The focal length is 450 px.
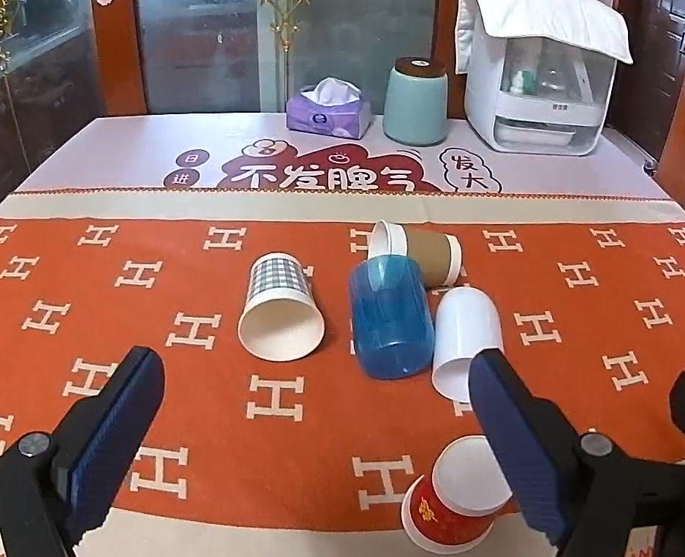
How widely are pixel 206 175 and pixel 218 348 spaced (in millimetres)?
339

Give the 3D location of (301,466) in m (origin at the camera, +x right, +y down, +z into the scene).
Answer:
(-0.030, 0.148, 0.331)

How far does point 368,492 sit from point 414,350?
12.2 cm

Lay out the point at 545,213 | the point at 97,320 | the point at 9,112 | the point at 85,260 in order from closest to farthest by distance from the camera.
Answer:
1. the point at 97,320
2. the point at 85,260
3. the point at 545,213
4. the point at 9,112

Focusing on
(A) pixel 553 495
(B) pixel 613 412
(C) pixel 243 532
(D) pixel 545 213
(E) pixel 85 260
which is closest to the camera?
(A) pixel 553 495

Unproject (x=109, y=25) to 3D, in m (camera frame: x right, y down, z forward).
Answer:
(-0.467, -0.494, 0.707)

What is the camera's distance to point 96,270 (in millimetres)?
479

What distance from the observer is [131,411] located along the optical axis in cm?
9.5

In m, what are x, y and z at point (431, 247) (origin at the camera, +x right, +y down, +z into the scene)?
(0.091, -0.030, 0.452)

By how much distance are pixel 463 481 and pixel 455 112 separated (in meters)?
0.790

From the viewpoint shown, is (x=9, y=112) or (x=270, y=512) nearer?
(x=270, y=512)

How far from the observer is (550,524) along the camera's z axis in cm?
7.0

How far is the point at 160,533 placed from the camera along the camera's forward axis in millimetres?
275

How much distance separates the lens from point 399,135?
75.7cm

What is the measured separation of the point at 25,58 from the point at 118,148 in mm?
459

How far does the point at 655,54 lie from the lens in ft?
7.971

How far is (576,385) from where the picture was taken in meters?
0.391

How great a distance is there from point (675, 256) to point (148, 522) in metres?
0.728

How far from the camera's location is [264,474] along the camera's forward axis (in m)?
0.323

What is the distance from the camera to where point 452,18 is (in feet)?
2.481

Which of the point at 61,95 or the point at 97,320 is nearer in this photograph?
the point at 97,320

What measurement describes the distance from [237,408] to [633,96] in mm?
3712

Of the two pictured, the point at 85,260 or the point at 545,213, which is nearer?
the point at 85,260
